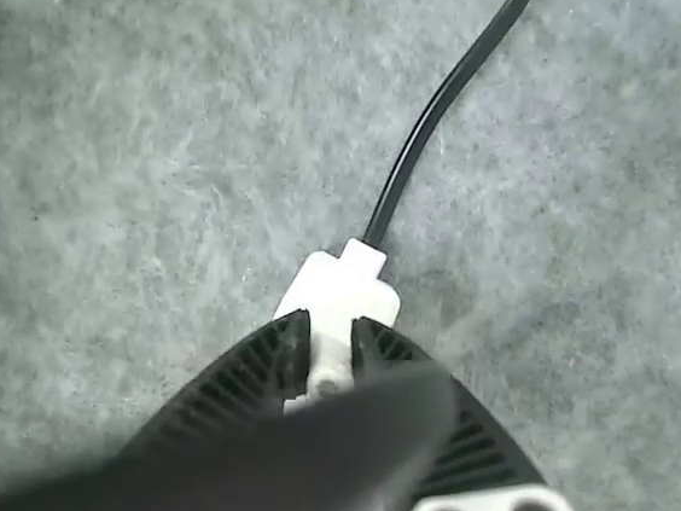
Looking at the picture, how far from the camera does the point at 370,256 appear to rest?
0.15 m

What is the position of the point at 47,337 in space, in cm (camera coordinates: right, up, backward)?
(-8.1, -2.3, -15.6)

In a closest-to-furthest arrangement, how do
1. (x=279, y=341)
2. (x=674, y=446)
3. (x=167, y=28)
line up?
(x=279, y=341), (x=167, y=28), (x=674, y=446)

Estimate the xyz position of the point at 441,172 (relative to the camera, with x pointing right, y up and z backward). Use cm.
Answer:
(2.9, 2.4, -15.4)

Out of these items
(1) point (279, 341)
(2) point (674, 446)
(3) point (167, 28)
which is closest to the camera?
(1) point (279, 341)

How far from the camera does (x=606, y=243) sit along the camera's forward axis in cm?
16.2

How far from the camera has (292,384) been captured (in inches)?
4.24

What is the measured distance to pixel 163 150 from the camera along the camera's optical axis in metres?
0.15

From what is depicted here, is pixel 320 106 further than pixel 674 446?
No

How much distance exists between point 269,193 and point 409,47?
5.6 cm

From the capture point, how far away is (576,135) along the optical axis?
0.16m

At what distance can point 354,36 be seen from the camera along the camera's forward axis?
14.7cm

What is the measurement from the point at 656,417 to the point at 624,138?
3.55 inches

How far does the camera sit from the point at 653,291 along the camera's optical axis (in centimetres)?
16.6

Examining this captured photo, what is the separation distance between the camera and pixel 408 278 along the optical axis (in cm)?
15.9

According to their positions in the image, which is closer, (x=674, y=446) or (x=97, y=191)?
(x=97, y=191)

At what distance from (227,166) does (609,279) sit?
0.388 ft

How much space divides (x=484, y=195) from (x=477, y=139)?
1.6cm

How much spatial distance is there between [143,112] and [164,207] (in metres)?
0.03

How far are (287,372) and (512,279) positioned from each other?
3.27 inches

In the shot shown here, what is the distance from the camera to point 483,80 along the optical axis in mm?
152

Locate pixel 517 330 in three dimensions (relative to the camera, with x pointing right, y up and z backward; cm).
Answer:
(5.4, -2.3, -16.4)
